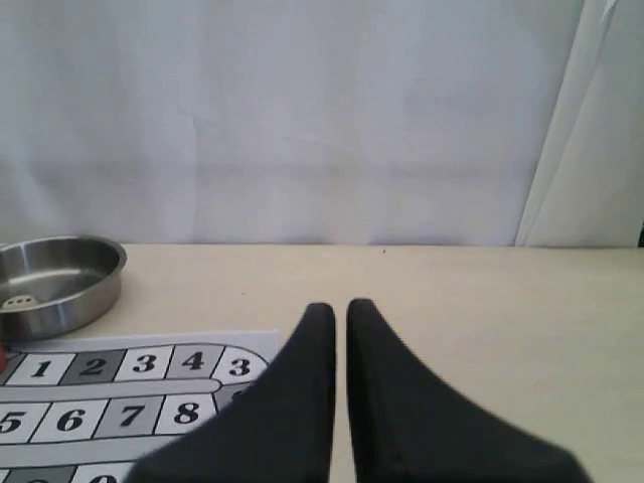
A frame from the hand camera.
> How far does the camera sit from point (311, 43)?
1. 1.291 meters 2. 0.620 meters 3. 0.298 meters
2
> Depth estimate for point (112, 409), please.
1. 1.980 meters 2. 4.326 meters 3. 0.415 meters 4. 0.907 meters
3
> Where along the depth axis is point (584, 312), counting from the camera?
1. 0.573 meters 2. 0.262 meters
1
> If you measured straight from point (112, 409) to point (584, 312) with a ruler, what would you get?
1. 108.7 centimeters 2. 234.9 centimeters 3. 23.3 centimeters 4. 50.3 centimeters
4
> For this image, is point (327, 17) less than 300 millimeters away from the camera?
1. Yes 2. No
2
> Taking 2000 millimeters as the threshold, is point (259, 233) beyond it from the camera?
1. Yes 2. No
2
